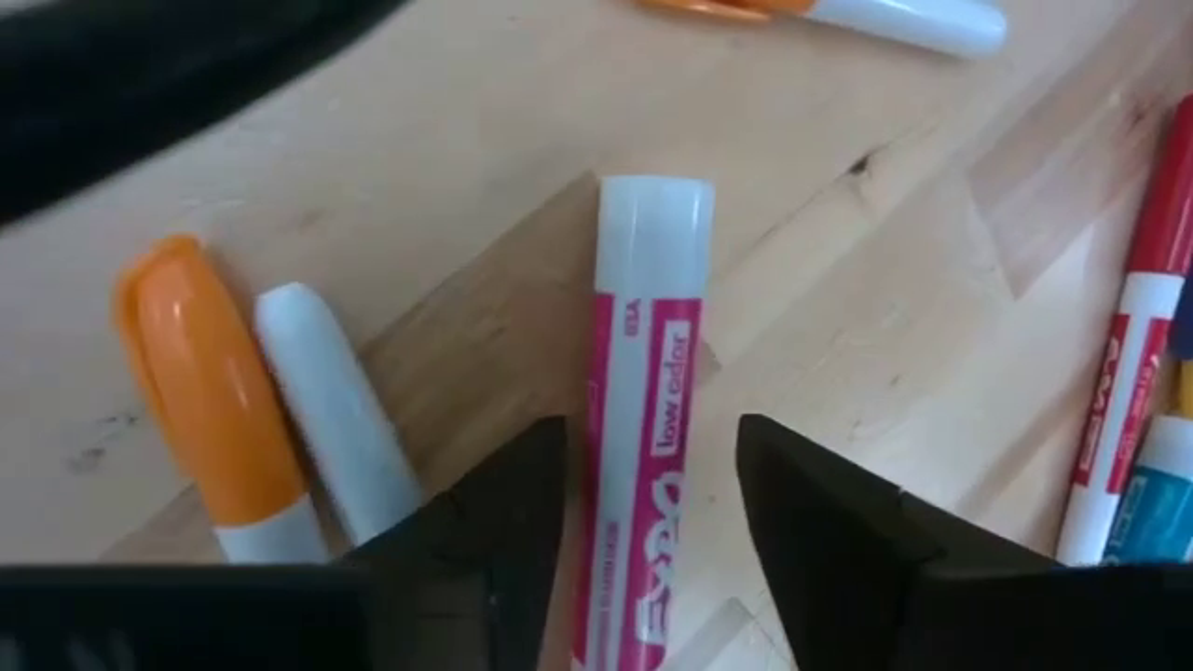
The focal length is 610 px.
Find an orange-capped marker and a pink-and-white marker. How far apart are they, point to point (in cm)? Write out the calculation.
Orange-capped marker: at (196, 373), depth ≈ 7.2 cm
Pink-and-white marker: at (642, 336), depth ≈ 8.3 cm
Gap in the image plane ≈ 5.5 cm
Depth gap = 8.3 − 7.2 = 1.1 cm
Straight-line distance = √(gap in the image plane² + depth gap²) = √(5.5² + 1.1²) = 5.6 cm
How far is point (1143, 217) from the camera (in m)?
0.136
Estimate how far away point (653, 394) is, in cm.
8.4
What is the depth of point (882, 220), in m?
0.111
